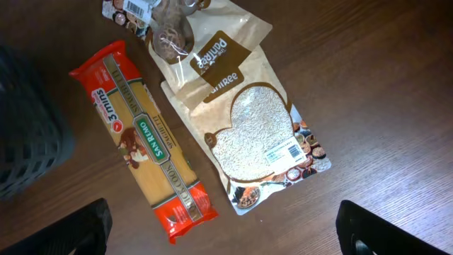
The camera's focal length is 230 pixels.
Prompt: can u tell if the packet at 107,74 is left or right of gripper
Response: left

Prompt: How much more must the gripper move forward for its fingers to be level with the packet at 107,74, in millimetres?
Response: 271

